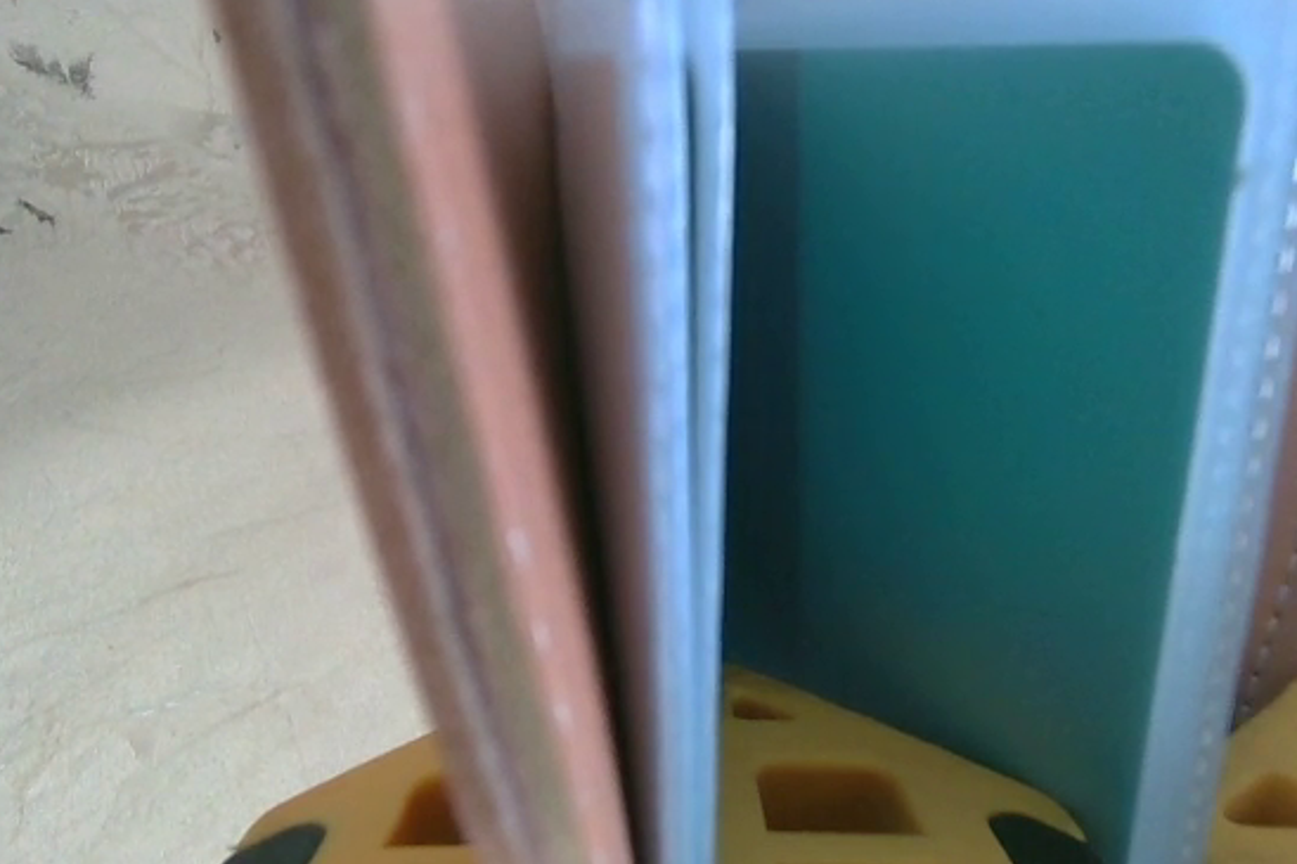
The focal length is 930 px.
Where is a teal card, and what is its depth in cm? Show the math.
Location: (976, 244)
Endpoints: (974, 757), (991, 47)
Span in pixels = sqrt((991 - 974)^2 + (757 - 47)^2) = 710 px
True span ≈ 5.3 cm
Depth = focal length * true span / span in pixels = 930 * 5.3 / 710 = 6.9 cm
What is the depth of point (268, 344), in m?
0.372
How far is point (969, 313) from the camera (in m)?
0.065
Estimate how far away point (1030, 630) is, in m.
0.065
